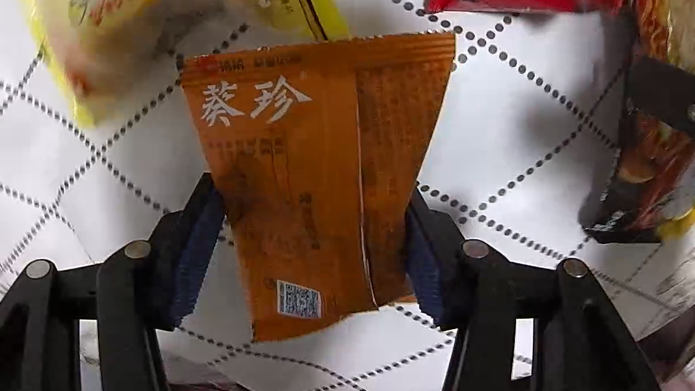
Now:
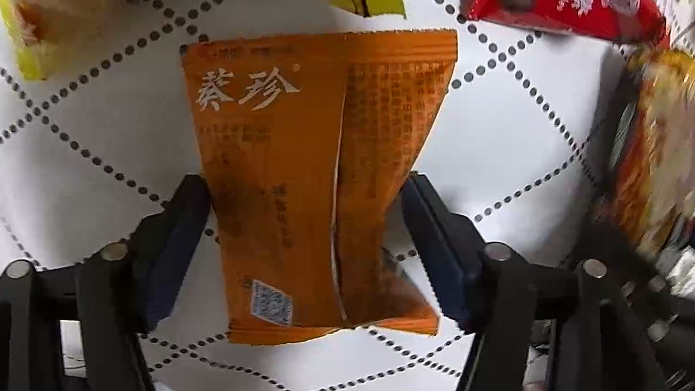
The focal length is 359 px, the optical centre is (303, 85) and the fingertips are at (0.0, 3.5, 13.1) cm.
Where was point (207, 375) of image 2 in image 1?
[267, 369]
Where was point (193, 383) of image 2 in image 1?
[258, 377]
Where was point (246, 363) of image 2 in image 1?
[298, 354]
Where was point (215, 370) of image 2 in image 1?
[272, 363]
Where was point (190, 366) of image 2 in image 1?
[249, 361]
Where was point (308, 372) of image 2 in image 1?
[356, 356]
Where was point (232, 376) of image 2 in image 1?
[292, 369]
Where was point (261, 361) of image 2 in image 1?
[312, 351]
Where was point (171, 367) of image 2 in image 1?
[230, 364]
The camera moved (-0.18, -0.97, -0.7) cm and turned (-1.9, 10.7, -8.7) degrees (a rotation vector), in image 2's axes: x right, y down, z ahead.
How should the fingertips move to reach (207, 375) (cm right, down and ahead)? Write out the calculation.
Same point in image 1: (267, 369)
Lens distortion: too large to triangulate
Depth ≈ 13.8 cm
Right of the camera ≈ -5.1 cm
Down from the camera ≈ 15.3 cm
From the fingertips = (right, down, depth) − fingertips = (-5.1, 15.3, 13.8) − (0.0, 3.5, 13.1) = (-5.1, 11.8, 0.7) cm
Between the fingers? no
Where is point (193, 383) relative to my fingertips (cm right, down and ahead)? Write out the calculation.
Same point in image 1: (258, 377)
Lens distortion: too large to triangulate
Depth ≈ 13.9 cm
Right of the camera ≈ -6.0 cm
Down from the camera ≈ 16.4 cm
From the fingertips = (right, down, depth) − fingertips = (-6.0, 16.4, 13.9) − (0.0, 3.5, 13.1) = (-6.0, 12.9, 0.8) cm
Between the fingers? no
